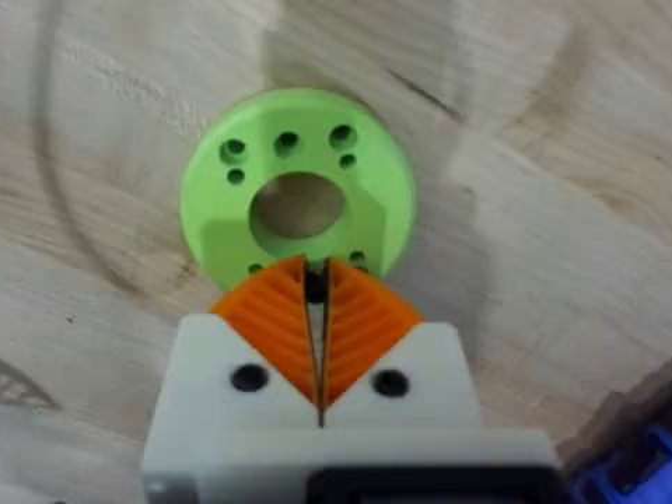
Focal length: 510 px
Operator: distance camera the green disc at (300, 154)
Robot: The green disc at (300, 154) sits about 177 millimeters away.
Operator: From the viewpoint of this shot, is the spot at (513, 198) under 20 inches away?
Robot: yes
